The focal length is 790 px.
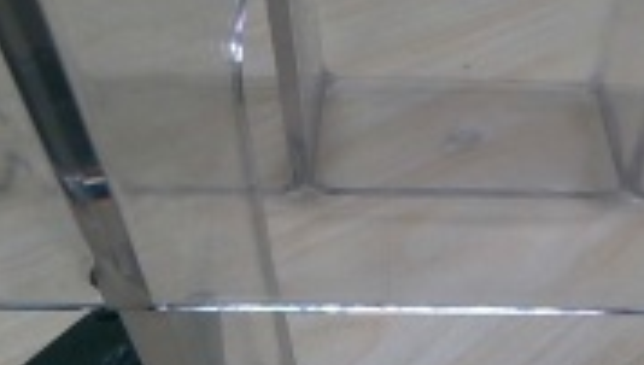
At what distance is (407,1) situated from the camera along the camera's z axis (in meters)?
0.27

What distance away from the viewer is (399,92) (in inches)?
9.12

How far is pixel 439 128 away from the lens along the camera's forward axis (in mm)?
219

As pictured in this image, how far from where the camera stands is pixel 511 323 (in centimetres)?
16.5

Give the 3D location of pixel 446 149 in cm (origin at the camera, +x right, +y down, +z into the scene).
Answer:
(3.4, -0.9, 21.2)

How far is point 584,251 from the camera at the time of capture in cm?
18.1

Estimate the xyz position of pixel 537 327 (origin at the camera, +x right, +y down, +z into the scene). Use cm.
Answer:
(4.7, 3.1, 16.4)

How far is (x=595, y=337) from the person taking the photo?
0.16m

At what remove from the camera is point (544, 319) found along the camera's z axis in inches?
6.49

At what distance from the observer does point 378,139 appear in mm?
217

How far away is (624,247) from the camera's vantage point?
0.18 metres
